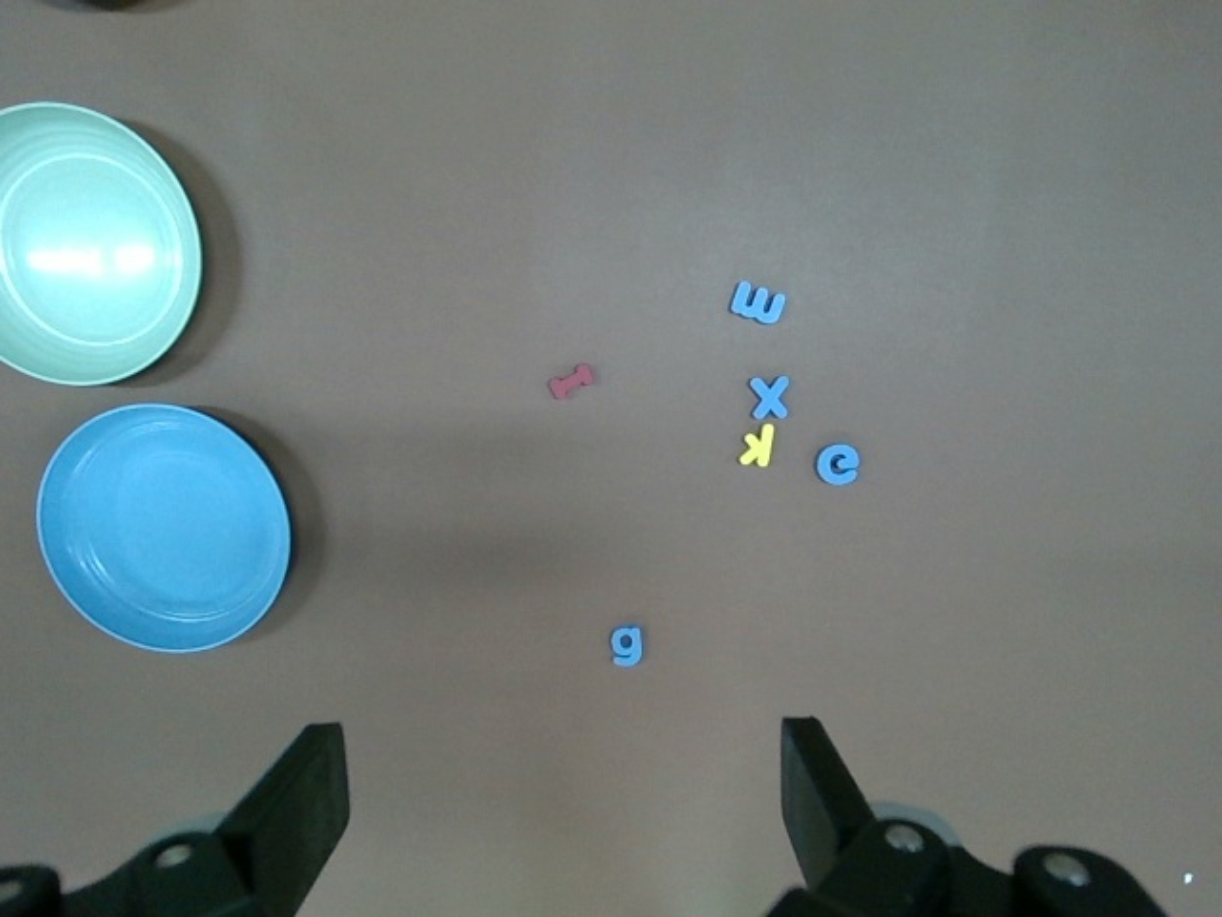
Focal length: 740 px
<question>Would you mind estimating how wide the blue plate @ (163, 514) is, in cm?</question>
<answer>19.7 cm</answer>
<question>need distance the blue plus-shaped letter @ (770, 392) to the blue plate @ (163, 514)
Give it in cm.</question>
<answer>48.7 cm</answer>
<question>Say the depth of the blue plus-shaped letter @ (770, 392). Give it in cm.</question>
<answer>56.1 cm</answer>
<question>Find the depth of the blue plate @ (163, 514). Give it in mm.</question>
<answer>583 mm</answer>
